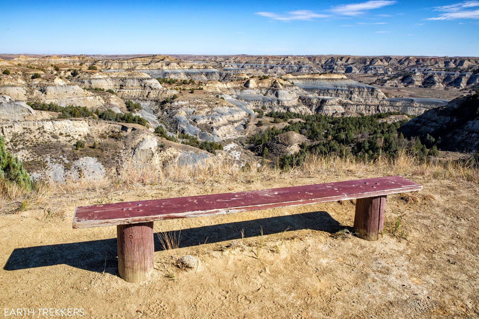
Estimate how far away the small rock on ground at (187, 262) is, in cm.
344.9
